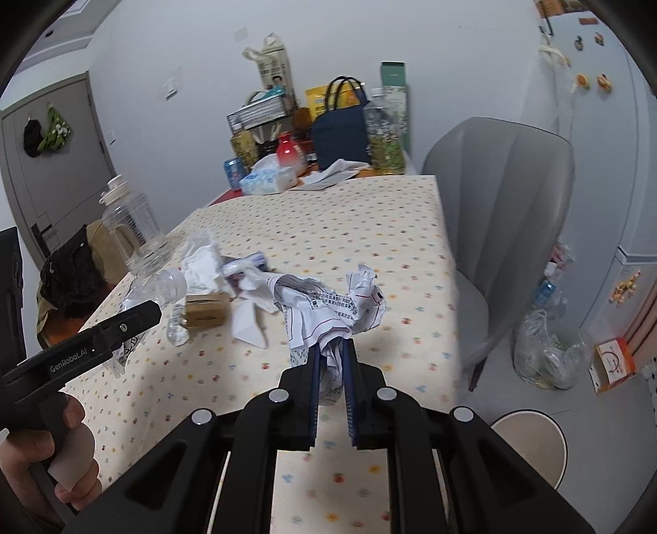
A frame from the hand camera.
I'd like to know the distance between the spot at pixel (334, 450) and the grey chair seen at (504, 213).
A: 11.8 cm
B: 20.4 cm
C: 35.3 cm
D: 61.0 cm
D
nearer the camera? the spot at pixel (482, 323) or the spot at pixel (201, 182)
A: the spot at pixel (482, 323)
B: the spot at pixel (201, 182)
A
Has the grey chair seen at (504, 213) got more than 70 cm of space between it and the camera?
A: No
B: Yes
A
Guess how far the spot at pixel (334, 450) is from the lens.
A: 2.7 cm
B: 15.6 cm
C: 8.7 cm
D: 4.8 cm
B
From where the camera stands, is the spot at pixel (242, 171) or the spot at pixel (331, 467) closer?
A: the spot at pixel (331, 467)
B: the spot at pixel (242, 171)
A
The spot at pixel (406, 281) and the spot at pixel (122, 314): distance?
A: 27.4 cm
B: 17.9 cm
A
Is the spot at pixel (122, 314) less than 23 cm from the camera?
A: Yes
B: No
A
